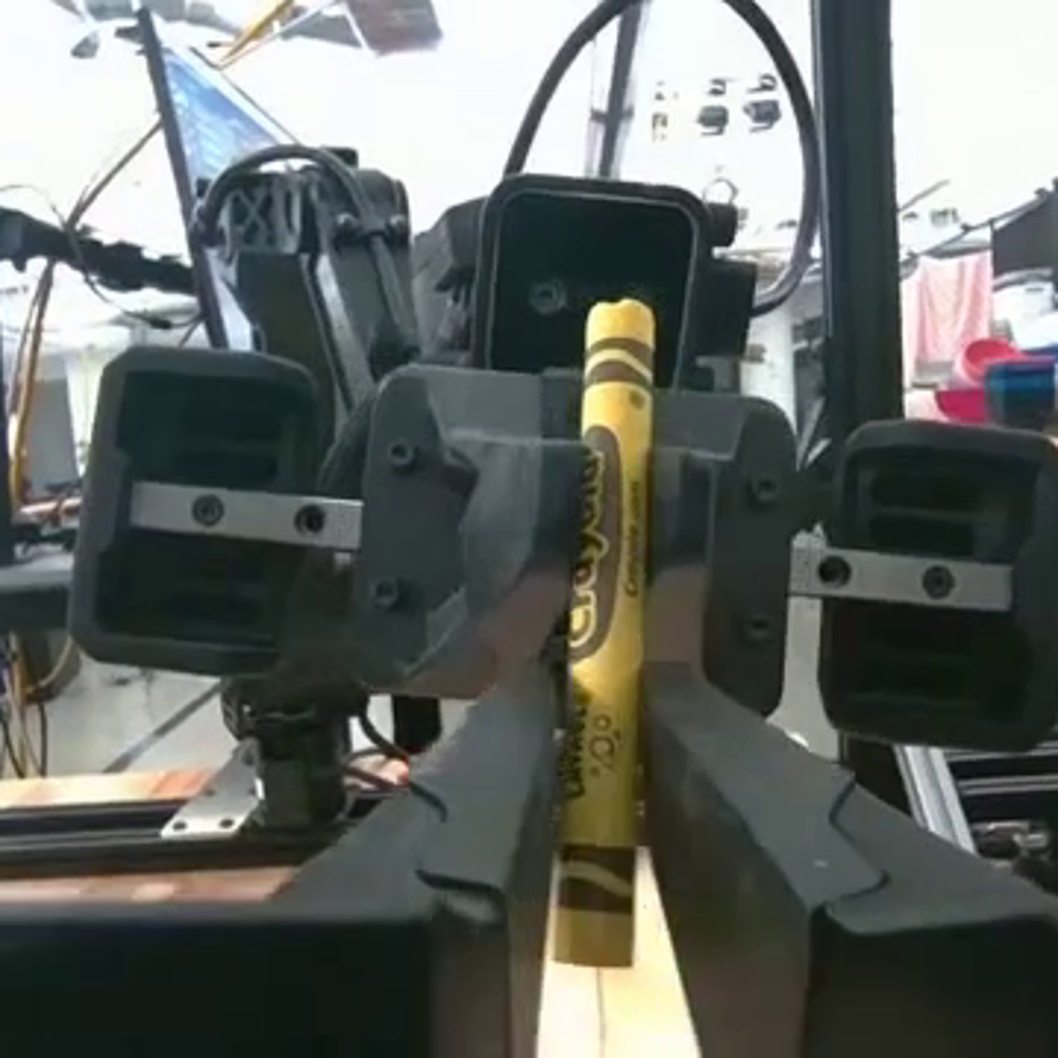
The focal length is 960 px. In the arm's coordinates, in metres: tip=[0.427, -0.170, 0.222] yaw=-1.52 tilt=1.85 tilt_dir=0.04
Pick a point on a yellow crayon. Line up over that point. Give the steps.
Yellow crayon: pixel (598, 630)
Going straight down, the gripper lands at: (598, 703)
Offset right in the picture ≈ 0.000 m
Offset up in the picture ≈ -0.009 m (as if seen from straight overhead; perspective puts the point's pixel above the landing spot)
Picture right, in the arm's axes = (cos(yaw), sin(yaw)) = (cos(-1.52), sin(-1.52)) = (0.051, -0.999)
Picture up, in the arm's axes = (-sin(yaw), cos(yaw)) = (0.999, 0.051)
Move = offset right × picture right + offset up × picture up = 0.000 × (0.051, -0.999) + (-0.009) × (0.999, 0.051) = (-0.009, 0.000) m
Target = tip + move = (0.427, -0.170) + (-0.009, 0.000) = (0.418, -0.170) m
Length of the move = √((-0.009)² + 0.000²) = 0.009 m
Lined up before moving (within 0.02 m)? 0.009 < 0.02, so yes
